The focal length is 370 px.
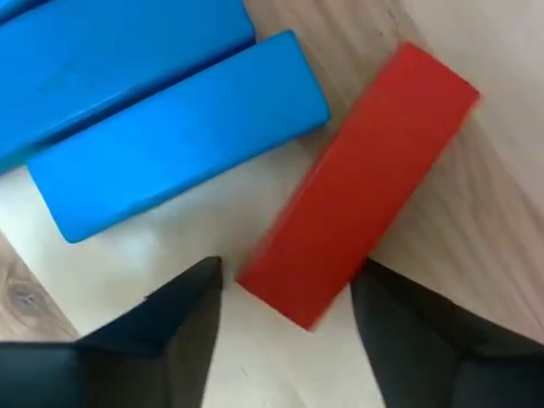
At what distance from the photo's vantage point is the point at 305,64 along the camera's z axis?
8.9 centimetres

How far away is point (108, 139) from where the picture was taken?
8.8cm

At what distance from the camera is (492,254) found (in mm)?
113

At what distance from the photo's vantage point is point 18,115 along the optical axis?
0.087m

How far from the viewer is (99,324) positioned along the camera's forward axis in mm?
107

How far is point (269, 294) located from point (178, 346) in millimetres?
35

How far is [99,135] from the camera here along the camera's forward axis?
8.8cm

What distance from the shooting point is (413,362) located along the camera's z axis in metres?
0.072

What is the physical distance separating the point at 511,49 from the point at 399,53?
0.134 ft

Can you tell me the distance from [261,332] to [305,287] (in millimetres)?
27

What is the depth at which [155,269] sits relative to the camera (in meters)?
0.107

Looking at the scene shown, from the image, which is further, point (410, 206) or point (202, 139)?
point (410, 206)

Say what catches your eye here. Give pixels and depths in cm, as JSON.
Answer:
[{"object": "red block", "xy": [358, 215], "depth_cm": 9.2}]

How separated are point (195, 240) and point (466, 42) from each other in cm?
9.6

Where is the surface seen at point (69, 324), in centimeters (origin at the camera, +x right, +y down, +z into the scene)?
(-6.1, 3.6, 10.7)

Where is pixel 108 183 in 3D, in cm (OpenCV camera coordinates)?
(-4.1, -0.5, 8.9)
